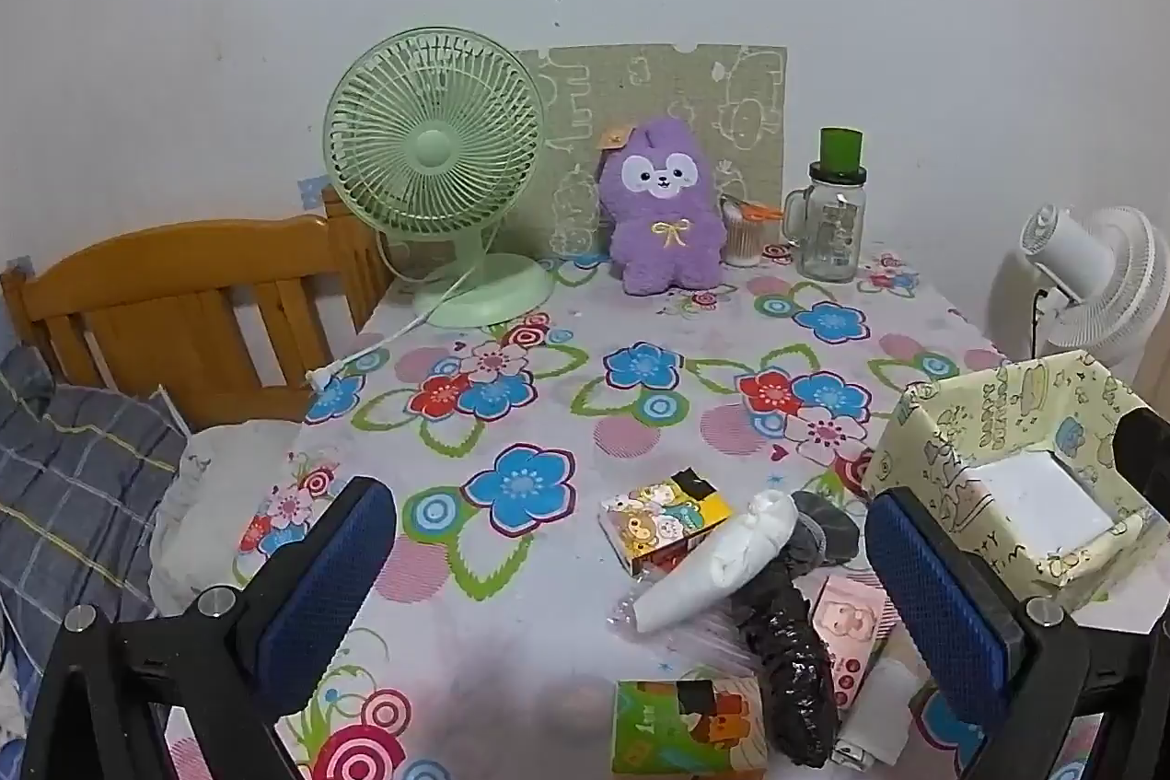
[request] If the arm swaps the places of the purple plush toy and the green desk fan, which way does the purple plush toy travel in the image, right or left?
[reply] Left
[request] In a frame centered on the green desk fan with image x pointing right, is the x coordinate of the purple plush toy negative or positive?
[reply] Positive
